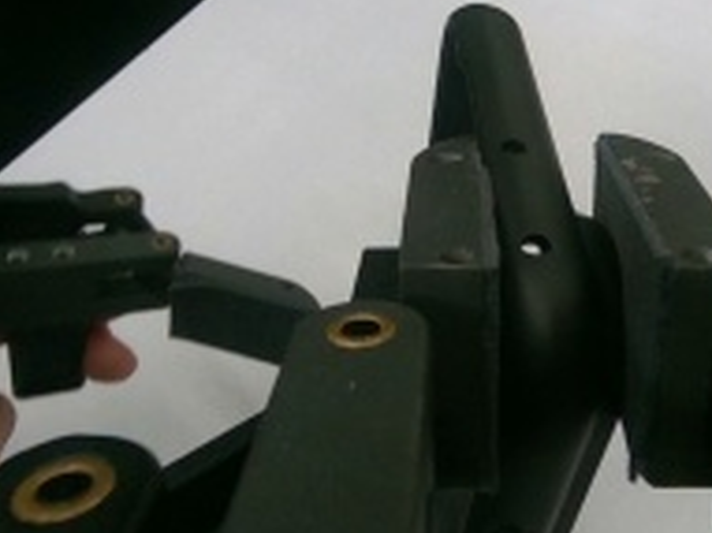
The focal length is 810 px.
The distance between the lens and the surface at (322, 188) is 38 centimetres.
From the surface at (311, 259) to the surface at (456, 404) it is 28 centimetres.
Measured point to point, the surface at (471, 266) and the surface at (322, 188) are 30 centimetres apart.
Seen from the camera, the surface at (471, 266) lies at a depth of 8 centimetres.
The direct distance between the surface at (225, 9) and the surface at (676, 31) works out to 29 centimetres.
The camera is separated from the surface at (676, 31) by 33 centimetres.
From the viewpoint of this photo, the surface at (456, 404) is 8 centimetres away.
